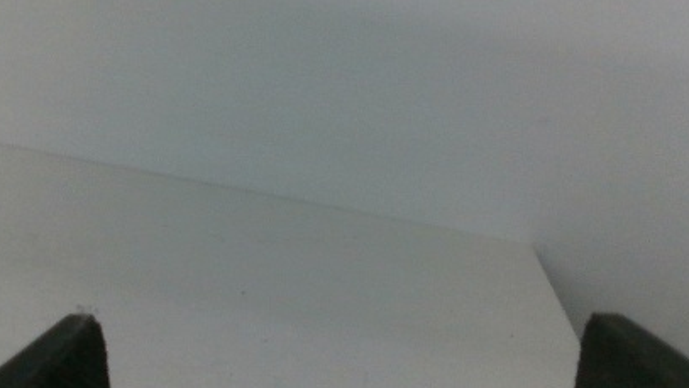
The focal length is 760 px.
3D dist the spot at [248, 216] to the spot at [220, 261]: 8.2 centimeters
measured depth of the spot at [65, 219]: 54.0 centimeters
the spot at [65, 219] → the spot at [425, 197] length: 29.9 centimeters
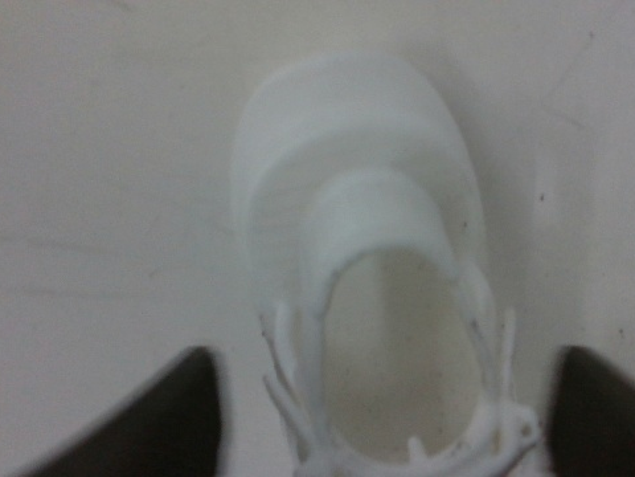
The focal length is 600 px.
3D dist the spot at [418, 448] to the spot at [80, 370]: 8.6 centimeters
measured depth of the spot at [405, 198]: 12.3 centimeters
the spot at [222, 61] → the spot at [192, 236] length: 3.7 centimeters
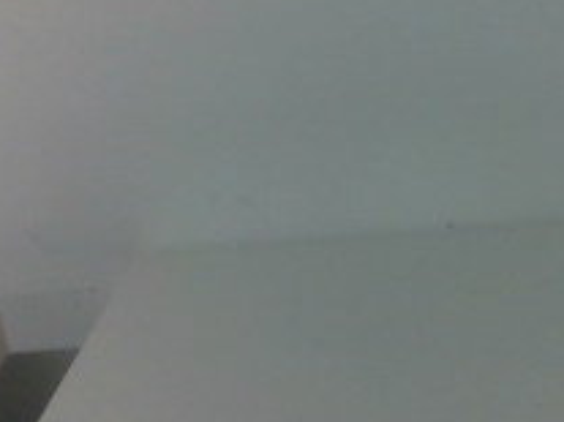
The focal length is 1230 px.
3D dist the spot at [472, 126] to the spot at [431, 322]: 11.8 centimeters
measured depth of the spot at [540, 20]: 60.3 centimeters
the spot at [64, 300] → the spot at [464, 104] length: 25.2 centimeters
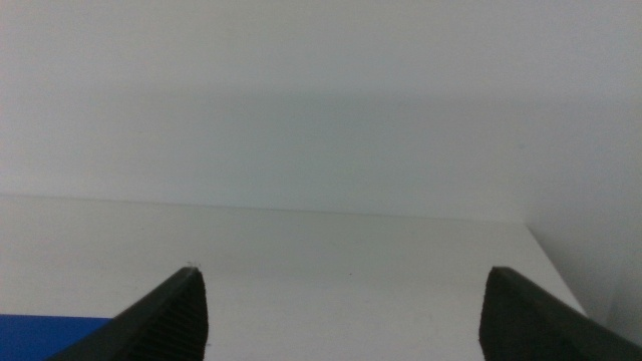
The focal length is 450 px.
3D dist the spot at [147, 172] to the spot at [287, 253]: 26.3 centimeters
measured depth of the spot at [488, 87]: 58.8 centimeters
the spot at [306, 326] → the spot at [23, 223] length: 44.1 centimeters
